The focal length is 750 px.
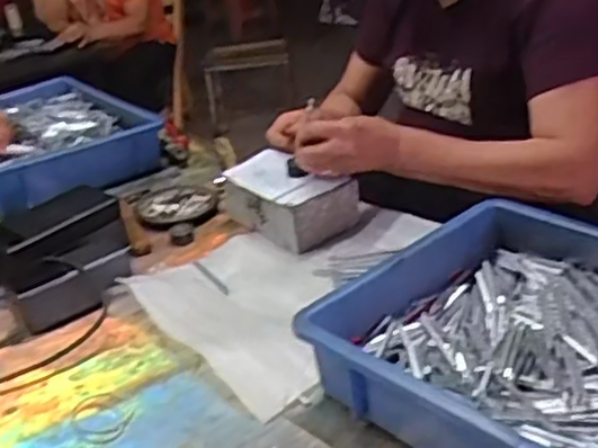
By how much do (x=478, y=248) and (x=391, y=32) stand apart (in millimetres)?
394

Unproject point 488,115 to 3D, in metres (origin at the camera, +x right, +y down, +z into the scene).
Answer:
(0.244, -0.140, 0.976)

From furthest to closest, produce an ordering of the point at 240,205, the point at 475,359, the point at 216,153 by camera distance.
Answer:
the point at 216,153 → the point at 240,205 → the point at 475,359

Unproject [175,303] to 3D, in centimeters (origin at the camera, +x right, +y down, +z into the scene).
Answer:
(-12.4, 7.9, 74.2)

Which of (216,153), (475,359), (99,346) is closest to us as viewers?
(475,359)

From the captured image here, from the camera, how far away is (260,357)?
0.661m

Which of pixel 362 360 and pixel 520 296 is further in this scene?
pixel 520 296

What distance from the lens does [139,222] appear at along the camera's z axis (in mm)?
928

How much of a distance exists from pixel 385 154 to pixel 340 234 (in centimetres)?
10.5

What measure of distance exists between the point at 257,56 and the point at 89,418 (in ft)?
6.232

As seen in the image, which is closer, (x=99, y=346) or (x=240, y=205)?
(x=99, y=346)

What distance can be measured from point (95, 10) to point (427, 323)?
1.713 m

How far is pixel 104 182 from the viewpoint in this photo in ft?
3.480

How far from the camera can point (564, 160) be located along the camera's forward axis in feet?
2.647

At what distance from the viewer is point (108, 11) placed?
2.083 m

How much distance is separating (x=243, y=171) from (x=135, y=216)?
0.154 m

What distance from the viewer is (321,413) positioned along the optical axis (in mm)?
616

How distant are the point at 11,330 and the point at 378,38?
0.604m

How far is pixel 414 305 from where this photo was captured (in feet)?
2.245

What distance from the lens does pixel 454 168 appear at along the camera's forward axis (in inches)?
33.14

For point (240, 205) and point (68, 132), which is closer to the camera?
point (240, 205)

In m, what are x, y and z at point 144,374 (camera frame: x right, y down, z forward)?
(-0.142, 0.138, 0.681)

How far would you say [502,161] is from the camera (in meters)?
0.823
